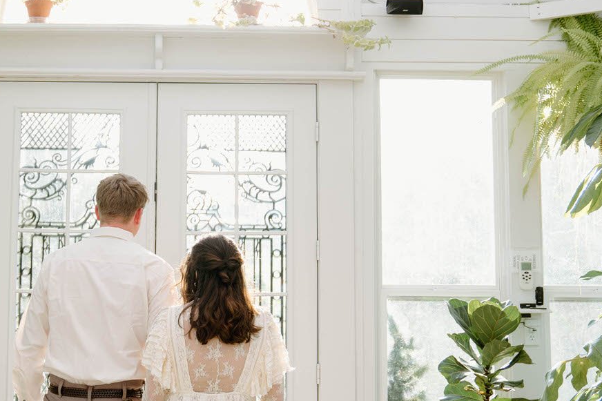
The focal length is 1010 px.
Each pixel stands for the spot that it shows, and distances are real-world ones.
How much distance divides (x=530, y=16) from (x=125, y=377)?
9.41ft

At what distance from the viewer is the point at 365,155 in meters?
5.00

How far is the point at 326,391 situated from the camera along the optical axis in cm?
489

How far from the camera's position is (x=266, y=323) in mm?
3174

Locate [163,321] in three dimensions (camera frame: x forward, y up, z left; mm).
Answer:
(3116, -374, 427)

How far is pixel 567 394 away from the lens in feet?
16.8

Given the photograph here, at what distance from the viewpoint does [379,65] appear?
16.5 ft

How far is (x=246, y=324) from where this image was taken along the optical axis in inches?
121

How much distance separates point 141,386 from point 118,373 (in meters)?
0.10

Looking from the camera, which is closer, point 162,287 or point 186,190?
point 162,287

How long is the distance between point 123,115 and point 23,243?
31.0 inches

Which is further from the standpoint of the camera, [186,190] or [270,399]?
[186,190]

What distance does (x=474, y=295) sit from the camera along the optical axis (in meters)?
5.09

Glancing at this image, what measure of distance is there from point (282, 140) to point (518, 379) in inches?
61.7

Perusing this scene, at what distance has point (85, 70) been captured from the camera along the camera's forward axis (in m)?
4.78

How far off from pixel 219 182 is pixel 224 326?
194 centimetres

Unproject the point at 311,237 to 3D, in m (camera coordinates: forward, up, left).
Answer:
(4.96, -0.18, -0.04)

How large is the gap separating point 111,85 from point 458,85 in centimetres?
175

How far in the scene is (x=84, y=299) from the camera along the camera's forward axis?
3.31 metres

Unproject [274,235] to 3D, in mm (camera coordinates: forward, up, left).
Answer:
(4963, -171, 134)

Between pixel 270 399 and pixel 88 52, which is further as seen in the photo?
pixel 88 52
